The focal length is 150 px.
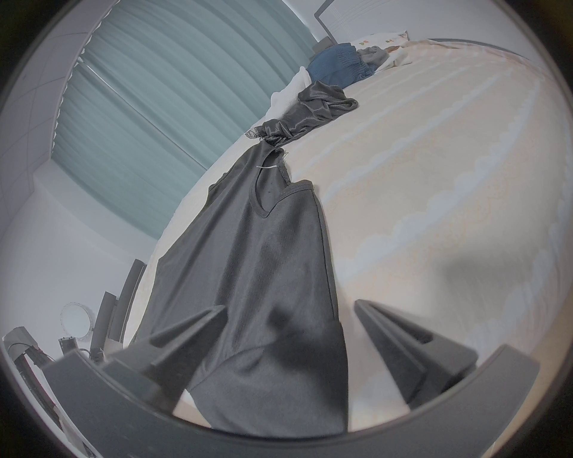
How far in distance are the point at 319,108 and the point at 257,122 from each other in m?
0.897

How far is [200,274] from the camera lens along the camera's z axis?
0.219m

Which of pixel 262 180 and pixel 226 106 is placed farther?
pixel 226 106

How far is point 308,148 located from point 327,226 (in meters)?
0.162

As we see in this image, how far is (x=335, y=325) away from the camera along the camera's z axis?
77 millimetres

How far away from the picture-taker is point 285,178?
0.209 m

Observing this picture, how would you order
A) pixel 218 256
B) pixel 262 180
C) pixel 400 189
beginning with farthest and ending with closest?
pixel 262 180 → pixel 218 256 → pixel 400 189

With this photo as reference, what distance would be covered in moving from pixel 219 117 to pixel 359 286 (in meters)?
1.735

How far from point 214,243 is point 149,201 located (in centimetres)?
226.7

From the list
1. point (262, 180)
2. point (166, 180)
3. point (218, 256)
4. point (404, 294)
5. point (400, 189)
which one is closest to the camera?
point (404, 294)

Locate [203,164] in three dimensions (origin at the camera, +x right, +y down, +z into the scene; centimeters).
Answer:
(-92.0, -71.5, 150.8)

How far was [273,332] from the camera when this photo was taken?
9.4 centimetres

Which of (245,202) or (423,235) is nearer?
(423,235)

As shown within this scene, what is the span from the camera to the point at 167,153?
132.7cm

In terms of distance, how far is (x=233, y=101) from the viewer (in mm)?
1147

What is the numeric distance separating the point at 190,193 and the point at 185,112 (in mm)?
862

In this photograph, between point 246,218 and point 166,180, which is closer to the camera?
point 246,218

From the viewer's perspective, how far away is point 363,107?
0.662ft

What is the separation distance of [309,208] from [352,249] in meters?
0.061

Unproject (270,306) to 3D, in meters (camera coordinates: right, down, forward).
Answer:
(-0.012, 0.059, 0.109)

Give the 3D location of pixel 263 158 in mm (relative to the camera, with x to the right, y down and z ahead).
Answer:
(-44, -137, 282)

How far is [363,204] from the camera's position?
0.115m

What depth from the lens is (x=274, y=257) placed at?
135mm
